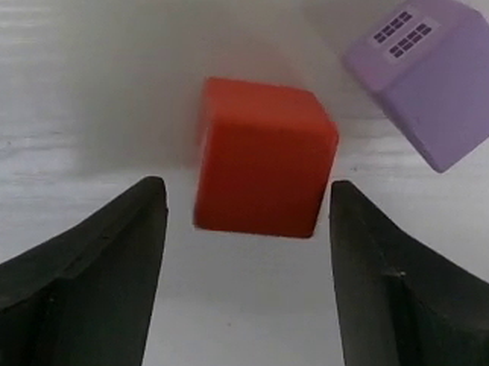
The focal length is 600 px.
**Is it untrue that the light orange block @ (271, 137) is not right of the purple block @ (435, 67)?**
no

**To put the purple block @ (435, 67) at the image centre by turning the camera, should the camera turn right or left?**
right

